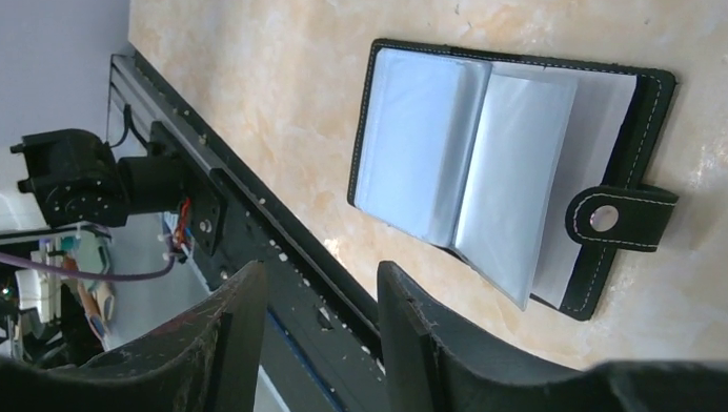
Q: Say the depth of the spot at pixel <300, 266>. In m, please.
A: Roughly 0.361 metres.
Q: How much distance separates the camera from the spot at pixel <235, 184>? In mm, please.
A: I'd say 438 millimetres.
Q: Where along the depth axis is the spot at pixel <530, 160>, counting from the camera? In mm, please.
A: Somewhere near 193 millimetres.
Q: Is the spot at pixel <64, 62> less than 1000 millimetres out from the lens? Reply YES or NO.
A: YES
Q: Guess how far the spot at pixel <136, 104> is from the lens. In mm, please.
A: Somewhere near 602 millimetres.
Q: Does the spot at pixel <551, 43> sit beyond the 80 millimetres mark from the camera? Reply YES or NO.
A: YES
